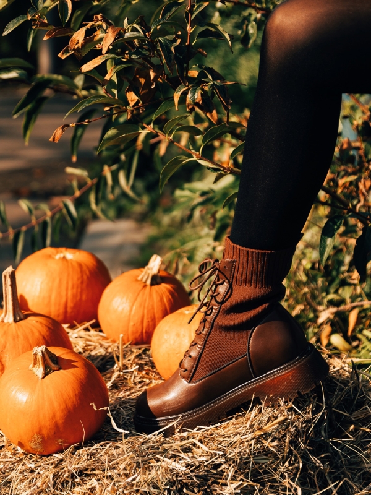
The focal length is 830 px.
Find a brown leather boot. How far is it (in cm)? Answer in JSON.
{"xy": [236, 346], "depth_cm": 120.1}
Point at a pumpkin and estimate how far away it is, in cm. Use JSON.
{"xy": [62, 283], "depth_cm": 152.3}
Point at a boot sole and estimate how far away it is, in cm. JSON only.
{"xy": [243, 393], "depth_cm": 120.5}
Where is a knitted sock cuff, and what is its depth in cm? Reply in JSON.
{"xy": [258, 265], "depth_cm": 116.3}
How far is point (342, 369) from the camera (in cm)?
133.2
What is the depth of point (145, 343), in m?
1.50
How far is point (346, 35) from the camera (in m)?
1.05
